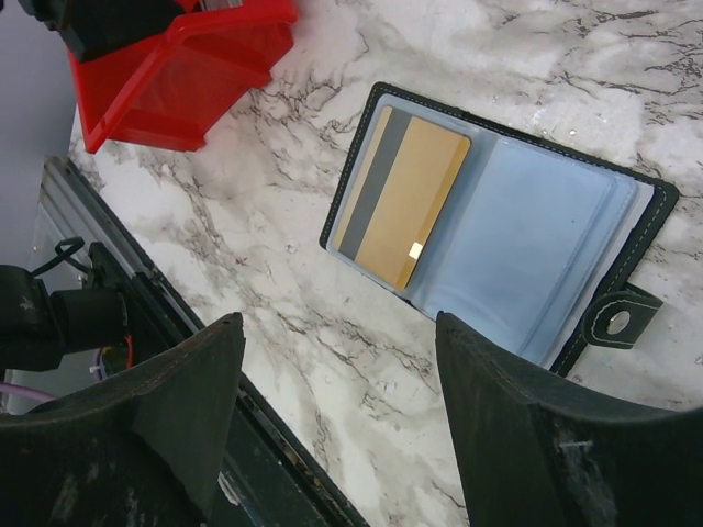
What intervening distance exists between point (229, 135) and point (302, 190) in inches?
3.73

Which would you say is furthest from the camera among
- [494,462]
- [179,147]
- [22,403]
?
[22,403]

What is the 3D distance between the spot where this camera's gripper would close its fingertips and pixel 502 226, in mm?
97

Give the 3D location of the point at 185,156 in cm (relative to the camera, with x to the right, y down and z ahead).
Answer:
(-15.0, -9.8, 37.9)

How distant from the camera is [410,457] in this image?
25.0cm

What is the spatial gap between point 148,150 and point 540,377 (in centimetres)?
42.9

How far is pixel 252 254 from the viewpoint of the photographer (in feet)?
1.080

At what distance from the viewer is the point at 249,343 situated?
0.336m

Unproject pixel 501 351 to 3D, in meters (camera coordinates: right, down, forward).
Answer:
(0.036, 0.021, 0.105)

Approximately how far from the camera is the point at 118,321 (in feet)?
1.417

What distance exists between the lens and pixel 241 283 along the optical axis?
1.112ft

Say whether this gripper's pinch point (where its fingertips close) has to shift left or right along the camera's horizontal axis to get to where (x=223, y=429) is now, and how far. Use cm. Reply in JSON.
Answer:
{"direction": "left", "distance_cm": 3.3}

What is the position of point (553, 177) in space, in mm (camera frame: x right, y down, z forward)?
(86, -39, 185)

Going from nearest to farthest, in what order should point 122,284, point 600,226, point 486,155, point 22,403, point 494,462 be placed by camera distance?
point 494,462 → point 600,226 → point 486,155 → point 122,284 → point 22,403

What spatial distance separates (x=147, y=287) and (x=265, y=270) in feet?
0.565

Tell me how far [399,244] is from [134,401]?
170 millimetres

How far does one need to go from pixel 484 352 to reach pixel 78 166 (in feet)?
1.910

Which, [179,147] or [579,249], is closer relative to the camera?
[579,249]

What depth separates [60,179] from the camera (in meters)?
0.560

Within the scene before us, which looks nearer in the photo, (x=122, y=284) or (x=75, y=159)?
(x=122, y=284)

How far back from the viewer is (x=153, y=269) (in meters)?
0.423

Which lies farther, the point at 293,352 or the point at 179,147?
the point at 179,147

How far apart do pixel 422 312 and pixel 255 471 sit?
0.687 feet

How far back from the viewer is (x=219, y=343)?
12.1 cm

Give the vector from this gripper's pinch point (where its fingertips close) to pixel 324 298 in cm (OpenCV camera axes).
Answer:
(-1.4, 0.1, 13.6)

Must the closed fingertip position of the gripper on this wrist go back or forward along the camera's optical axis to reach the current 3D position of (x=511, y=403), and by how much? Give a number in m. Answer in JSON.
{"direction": "back", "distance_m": 0.073}

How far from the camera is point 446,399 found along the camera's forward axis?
0.131 m
